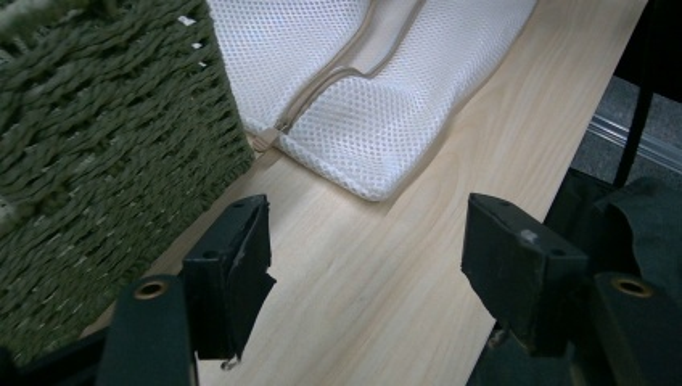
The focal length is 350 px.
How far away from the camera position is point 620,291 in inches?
2.37

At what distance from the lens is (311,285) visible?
17.3cm

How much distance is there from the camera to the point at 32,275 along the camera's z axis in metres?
0.120

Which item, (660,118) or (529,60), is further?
(660,118)

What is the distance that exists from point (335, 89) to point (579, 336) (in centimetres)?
17.9

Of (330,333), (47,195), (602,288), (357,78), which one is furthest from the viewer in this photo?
(357,78)

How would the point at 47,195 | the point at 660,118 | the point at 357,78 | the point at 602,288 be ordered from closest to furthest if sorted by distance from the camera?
the point at 602,288 → the point at 47,195 → the point at 357,78 → the point at 660,118

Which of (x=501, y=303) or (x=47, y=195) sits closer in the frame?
(x=501, y=303)

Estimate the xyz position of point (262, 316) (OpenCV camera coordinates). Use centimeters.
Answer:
(-3.7, 5.8, 16.4)

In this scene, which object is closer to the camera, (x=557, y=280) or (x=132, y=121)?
(x=557, y=280)

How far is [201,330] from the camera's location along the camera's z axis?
6.9cm

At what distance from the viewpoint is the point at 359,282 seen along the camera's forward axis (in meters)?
0.175

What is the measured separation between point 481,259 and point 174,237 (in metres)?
0.151

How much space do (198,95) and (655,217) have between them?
0.288 meters

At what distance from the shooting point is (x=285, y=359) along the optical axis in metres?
0.155

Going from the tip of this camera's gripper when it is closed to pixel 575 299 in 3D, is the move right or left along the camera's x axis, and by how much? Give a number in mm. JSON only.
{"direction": "right", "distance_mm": 35}

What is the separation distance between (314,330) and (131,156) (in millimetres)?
107

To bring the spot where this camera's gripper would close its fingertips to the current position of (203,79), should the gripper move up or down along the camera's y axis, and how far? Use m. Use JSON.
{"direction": "up", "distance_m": 0.054}

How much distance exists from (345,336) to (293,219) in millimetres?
66

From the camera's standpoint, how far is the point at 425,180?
0.208 metres

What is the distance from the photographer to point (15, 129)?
0.094 m

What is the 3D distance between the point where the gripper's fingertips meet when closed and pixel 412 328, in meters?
0.080

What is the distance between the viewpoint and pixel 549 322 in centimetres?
6.9

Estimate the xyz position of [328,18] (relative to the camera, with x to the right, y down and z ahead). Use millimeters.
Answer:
(-10, -135, 269)

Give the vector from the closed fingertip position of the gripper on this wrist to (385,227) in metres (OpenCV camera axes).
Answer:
(0.014, 0.011, 0.077)

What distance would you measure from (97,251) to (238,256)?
99mm

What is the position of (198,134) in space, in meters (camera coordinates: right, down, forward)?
(-0.064, -0.027, 0.156)
